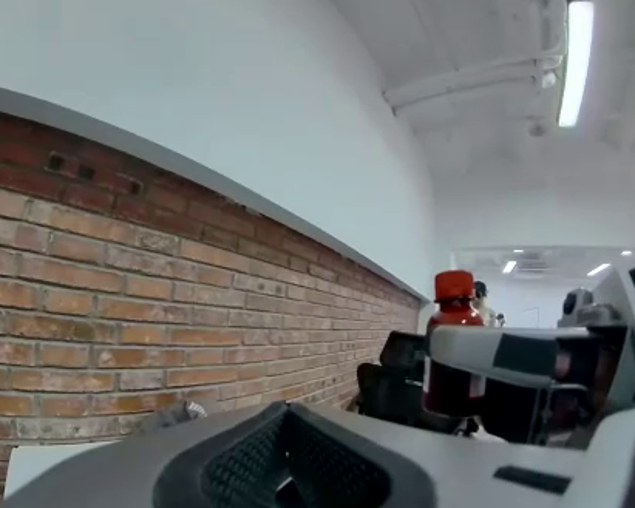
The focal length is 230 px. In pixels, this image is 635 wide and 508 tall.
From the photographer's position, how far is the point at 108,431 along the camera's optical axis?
1.044 ft

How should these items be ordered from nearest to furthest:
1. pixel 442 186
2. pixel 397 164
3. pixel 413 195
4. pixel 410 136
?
pixel 397 164 < pixel 413 195 < pixel 410 136 < pixel 442 186

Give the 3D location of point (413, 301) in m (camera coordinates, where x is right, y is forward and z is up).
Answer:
(1.085, 2.529, -0.515)

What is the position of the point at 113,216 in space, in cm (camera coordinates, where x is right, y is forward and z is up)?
(-45.7, 41.7, 10.1)

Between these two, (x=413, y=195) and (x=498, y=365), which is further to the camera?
(x=413, y=195)

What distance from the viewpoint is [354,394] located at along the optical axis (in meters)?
1.320

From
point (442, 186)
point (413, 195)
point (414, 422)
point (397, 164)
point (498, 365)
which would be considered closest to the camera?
point (498, 365)

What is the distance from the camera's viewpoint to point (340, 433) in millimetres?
72

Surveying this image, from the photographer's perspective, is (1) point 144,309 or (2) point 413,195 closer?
(1) point 144,309

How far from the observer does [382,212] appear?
137.8 centimetres

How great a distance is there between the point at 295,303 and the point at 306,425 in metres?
0.844

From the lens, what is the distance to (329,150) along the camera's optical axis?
941mm

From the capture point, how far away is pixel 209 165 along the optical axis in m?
0.492

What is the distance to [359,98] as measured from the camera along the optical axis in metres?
1.290

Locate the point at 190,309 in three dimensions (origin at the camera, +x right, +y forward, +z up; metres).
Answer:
(-0.339, 0.555, -0.144)

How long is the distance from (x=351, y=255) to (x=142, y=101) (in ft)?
3.241

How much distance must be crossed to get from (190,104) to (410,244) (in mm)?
1803

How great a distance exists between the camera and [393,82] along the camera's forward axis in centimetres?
190.7

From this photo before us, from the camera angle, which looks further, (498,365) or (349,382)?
(349,382)

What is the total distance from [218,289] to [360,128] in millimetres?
1131

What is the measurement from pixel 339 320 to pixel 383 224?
622 mm

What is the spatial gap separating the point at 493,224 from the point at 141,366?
3757mm

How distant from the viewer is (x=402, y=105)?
186.1 cm
